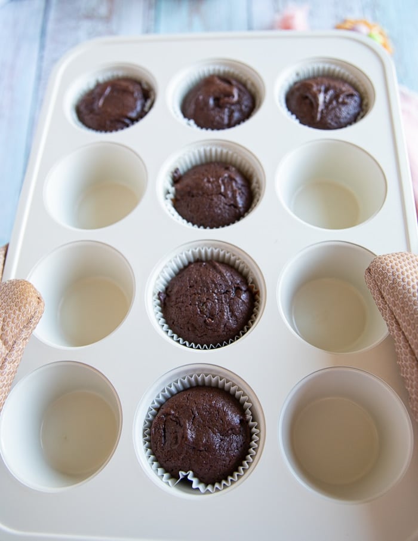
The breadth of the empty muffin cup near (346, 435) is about 3 inches.
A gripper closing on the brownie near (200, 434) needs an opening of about 2 inches.
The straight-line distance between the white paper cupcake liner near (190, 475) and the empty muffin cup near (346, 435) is 4 inches.
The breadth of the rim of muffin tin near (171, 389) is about 3 inches.
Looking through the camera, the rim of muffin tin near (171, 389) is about 17 inches away.
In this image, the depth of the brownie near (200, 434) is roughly 16 inches.
